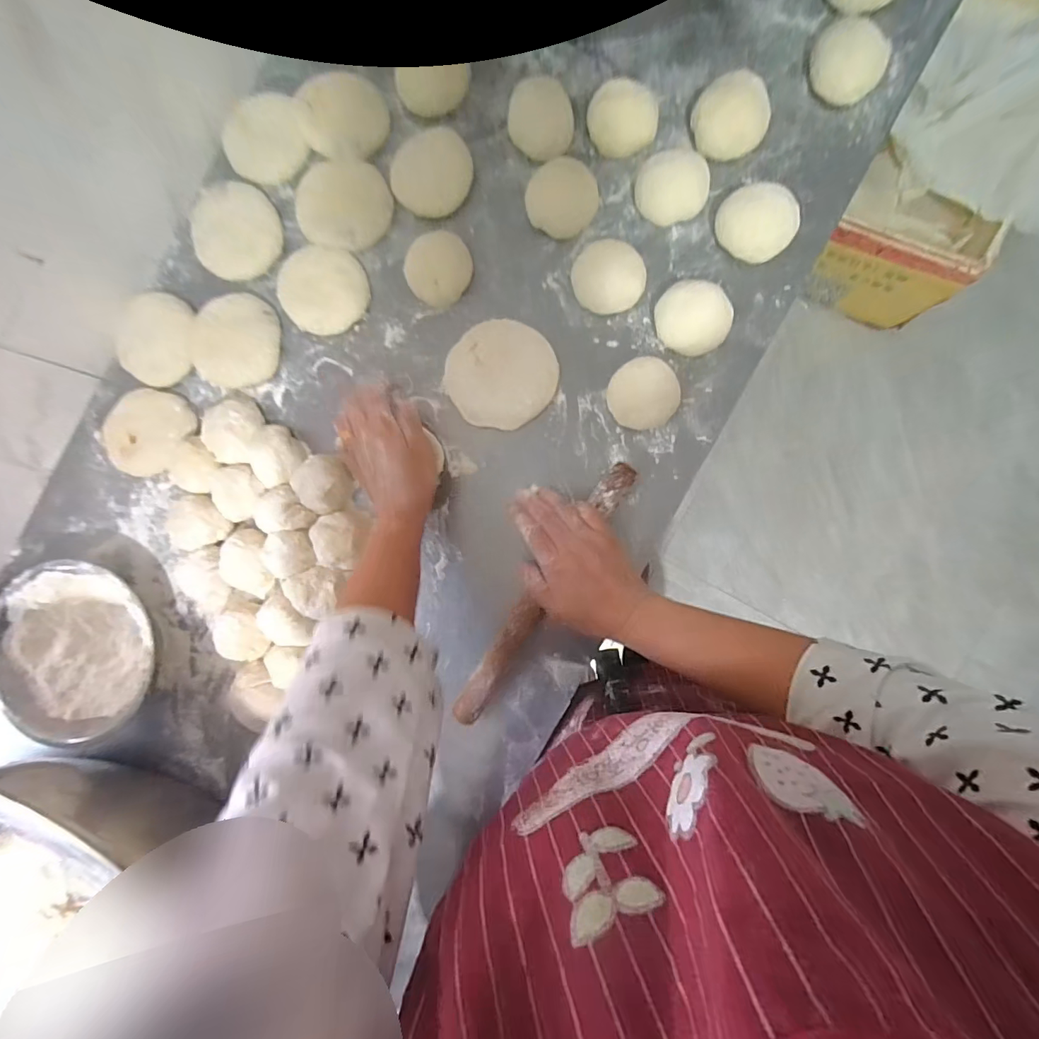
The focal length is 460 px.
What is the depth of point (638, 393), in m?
0.433
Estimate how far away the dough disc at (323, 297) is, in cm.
46.9
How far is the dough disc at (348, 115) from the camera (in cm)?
46.5
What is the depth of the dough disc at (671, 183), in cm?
44.0
